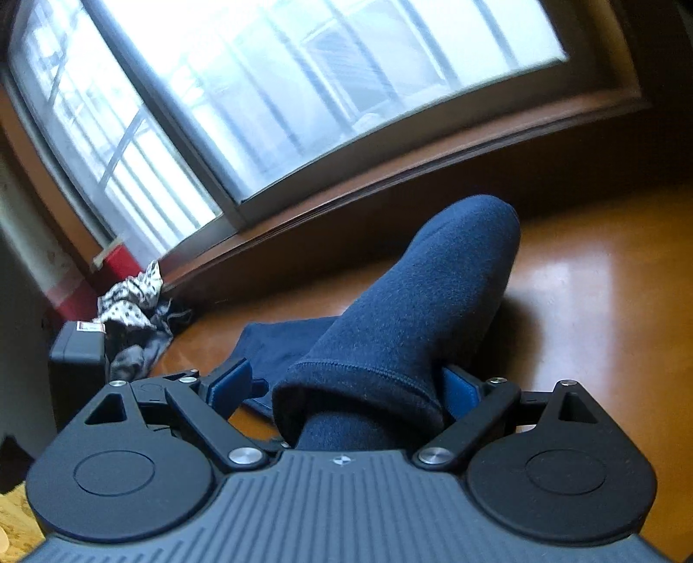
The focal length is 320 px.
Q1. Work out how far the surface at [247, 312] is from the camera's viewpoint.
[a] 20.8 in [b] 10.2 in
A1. [a] 20.8 in

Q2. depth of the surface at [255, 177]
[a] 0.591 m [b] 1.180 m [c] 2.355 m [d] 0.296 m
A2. [a] 0.591 m

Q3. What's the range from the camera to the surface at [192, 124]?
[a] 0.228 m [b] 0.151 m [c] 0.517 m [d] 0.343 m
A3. [c] 0.517 m

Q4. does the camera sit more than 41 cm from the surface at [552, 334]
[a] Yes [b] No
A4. [b] No

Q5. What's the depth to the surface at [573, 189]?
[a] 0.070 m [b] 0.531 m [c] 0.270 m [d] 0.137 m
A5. [c] 0.270 m

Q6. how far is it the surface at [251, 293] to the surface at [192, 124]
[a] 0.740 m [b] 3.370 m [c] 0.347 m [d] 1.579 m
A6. [c] 0.347 m

